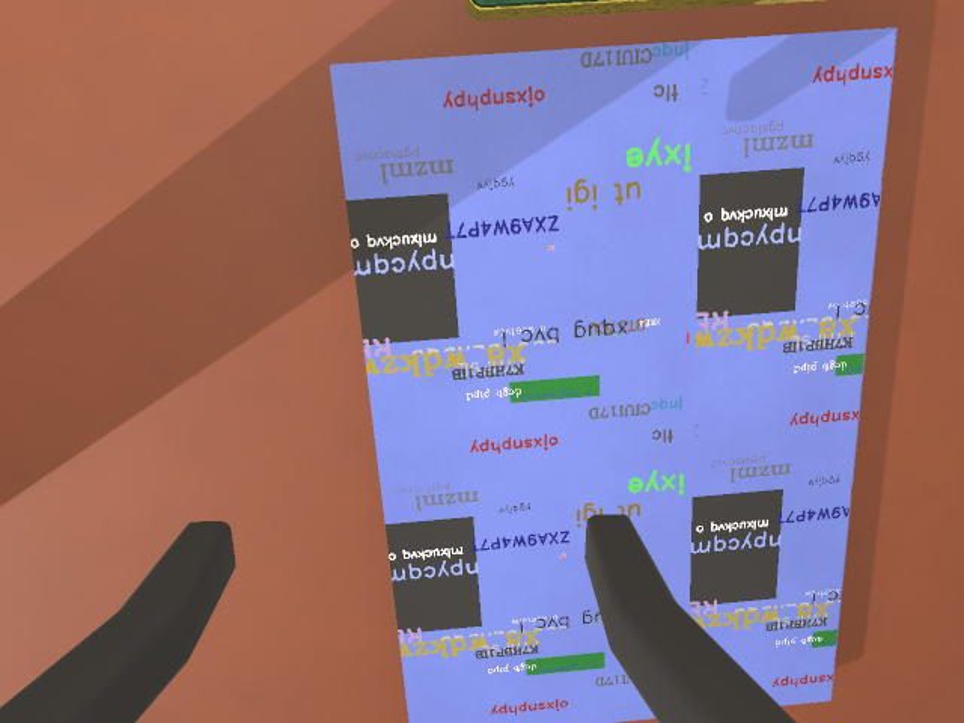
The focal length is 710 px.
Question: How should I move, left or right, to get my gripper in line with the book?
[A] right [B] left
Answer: [A]

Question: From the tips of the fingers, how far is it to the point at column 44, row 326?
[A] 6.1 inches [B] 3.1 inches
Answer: [A]

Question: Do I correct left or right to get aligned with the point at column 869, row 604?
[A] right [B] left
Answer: [A]

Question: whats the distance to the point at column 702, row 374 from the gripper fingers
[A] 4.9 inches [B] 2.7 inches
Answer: [A]

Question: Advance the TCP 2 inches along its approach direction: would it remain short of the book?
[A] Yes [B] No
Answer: [A]

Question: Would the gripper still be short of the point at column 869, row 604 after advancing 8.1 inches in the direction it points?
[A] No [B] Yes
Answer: [A]

